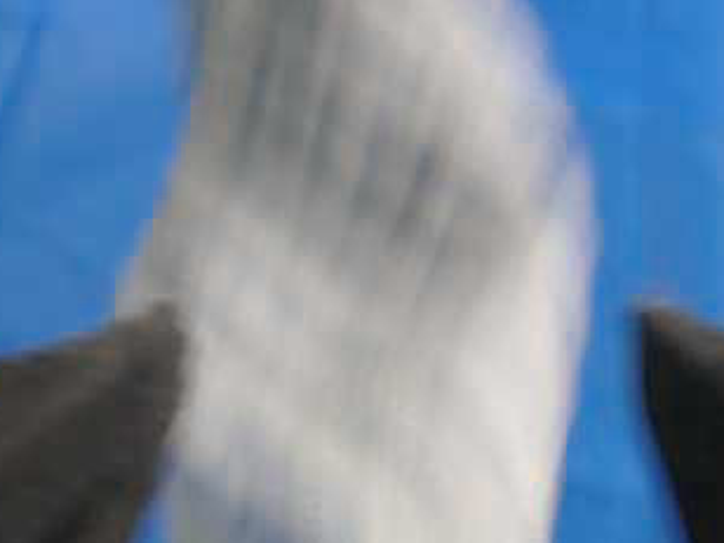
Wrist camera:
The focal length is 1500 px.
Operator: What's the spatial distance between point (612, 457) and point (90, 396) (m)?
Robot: approximately 0.459m
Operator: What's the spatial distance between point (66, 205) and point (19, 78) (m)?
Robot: approximately 0.083m
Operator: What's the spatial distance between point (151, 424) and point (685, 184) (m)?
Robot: approximately 0.548m
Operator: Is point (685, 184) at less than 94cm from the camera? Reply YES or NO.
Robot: YES
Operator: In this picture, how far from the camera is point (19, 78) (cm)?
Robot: approximately 68.8cm
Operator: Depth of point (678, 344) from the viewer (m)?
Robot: approximately 0.148m
